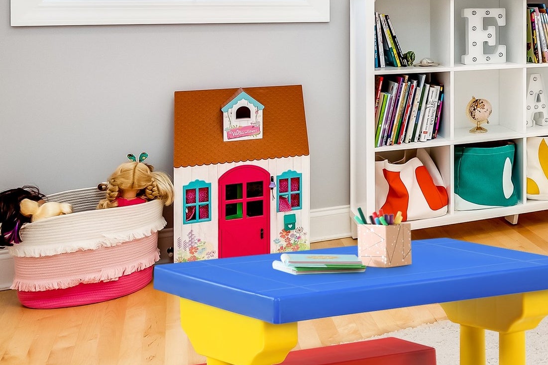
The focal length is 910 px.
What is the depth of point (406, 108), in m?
3.586
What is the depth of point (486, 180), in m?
3.771
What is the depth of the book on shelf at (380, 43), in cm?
352.0
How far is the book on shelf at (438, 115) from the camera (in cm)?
368.8
